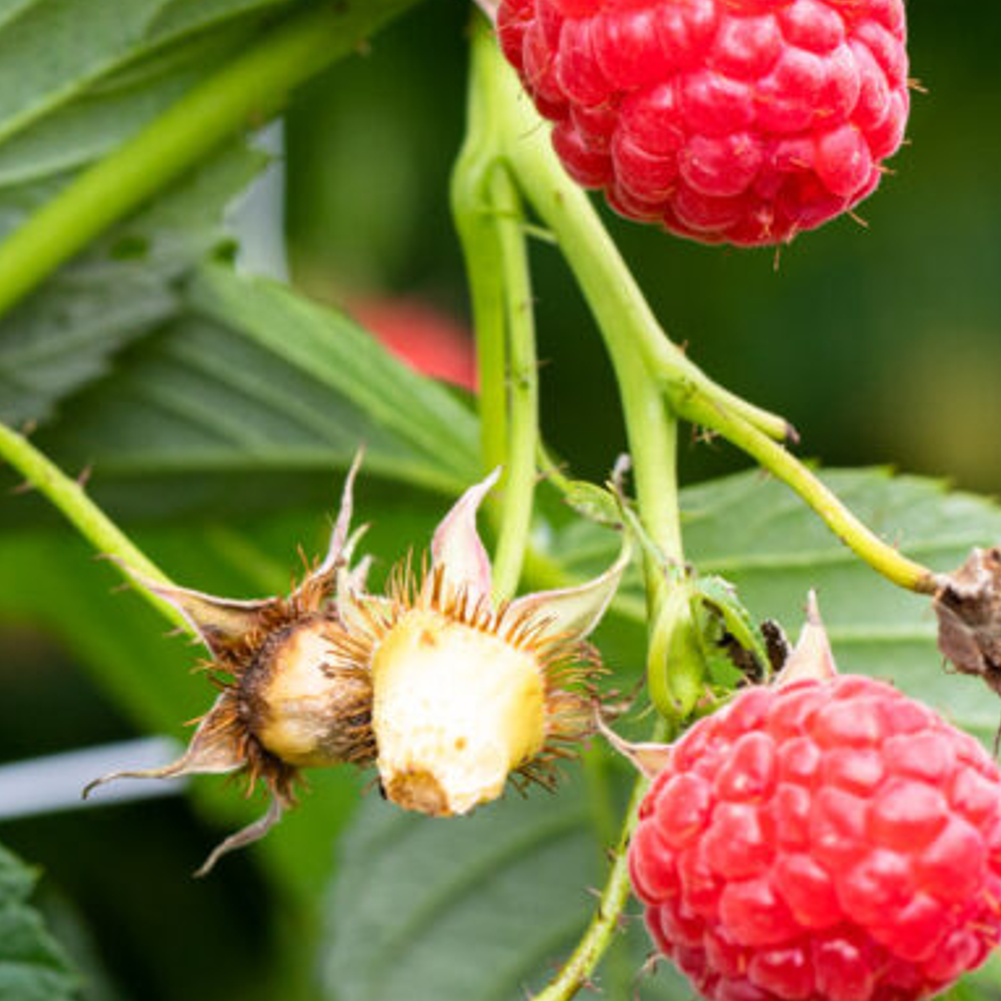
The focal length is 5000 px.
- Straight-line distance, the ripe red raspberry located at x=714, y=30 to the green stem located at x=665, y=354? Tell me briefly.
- approx 2 cm
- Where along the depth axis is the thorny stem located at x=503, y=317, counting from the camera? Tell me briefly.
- Estimated at 25 cm.
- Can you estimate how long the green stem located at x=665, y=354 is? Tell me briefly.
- I'd guess 3 cm.
